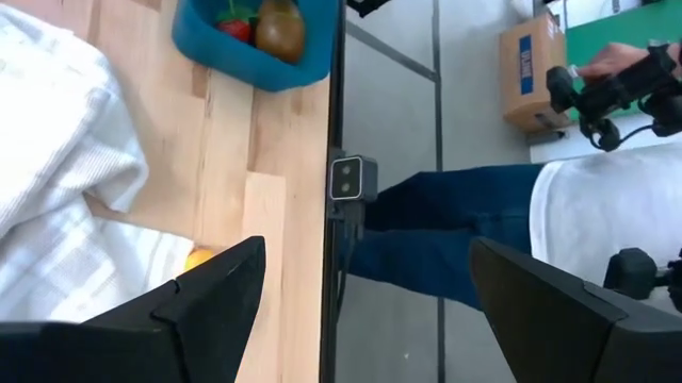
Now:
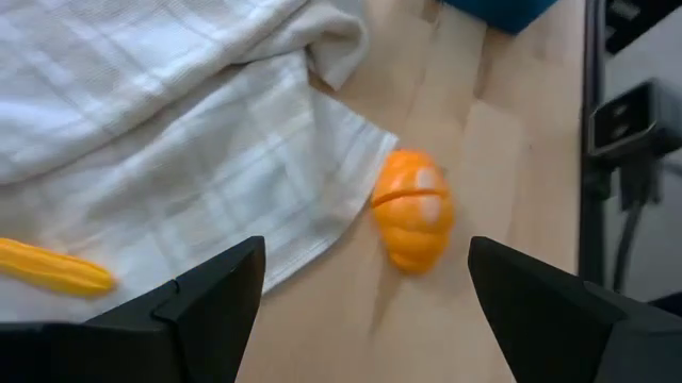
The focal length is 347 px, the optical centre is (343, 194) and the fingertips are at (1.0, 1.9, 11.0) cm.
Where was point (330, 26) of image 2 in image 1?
[109, 174]
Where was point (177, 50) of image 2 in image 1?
out of view
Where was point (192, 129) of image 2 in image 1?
out of view
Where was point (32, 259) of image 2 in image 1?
out of view
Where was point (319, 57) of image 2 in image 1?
[102, 191]
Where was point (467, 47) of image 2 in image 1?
[238, 115]
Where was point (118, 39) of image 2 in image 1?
out of view
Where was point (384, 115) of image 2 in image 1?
[174, 217]
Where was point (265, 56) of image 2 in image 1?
[39, 215]
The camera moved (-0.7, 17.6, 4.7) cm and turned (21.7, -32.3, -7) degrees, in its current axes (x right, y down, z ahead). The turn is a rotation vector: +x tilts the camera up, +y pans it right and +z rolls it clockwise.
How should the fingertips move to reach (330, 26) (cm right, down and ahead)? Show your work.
In image 1: (109, 174)
Lens distortion: small
With the camera's turn undone = (109, 174) rotated by (-21.7, 32.3, 7) degrees = (326, 290)
Shift in y = 290 - 26 = 264 px
Pixels from centre = 290 - 194 = 96 px
Depth = (focal length * move down - pixels from centre * move ahead) / shift = (347 * 17.6 - 96 * 4.7) / 264 = (6107.2 - 451.2) / 264 = 5656 / 264 = 21.4 cm
Right of the camera = (x - centre x) * depth / focal length = (330 - 343) * 21.4 / 347 = -0.8 cm
Down from the camera = (y - centre y) * depth / focal length = (26 - 194) * 21.4 / 347 = -10.4 cm
From the fingertips = (right, down, depth) - fingertips = (-0.8, -10.4, 21.4) - (1.0, 1.9, 11.0) = (-1.8, -12.3, 10.4) cm
Between the fingers? no
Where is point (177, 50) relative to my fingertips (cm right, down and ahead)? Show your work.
In image 1: out of view, so can't triangulate
Depth by eye ≈ 19.8 cm
Right of the camera ≈ -9.6 cm
Down from the camera ≈ -8.3 cm
From the fingertips = (right, down, depth) - fingertips = (-9.6, -8.3, 19.8) - (1.0, 1.9, 11.0) = (-10.6, -10.2, 8.8) cm
Between the fingers? no
